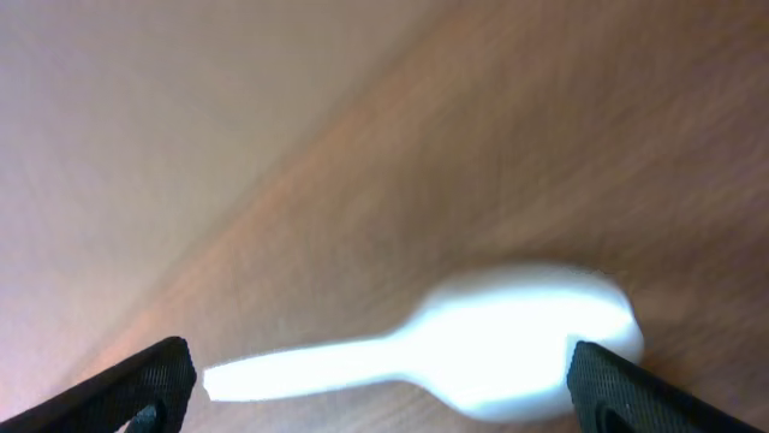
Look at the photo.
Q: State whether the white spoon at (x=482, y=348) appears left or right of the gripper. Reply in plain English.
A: Right, that's it.
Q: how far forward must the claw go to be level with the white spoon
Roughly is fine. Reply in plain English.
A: About 2 centimetres along the axis.
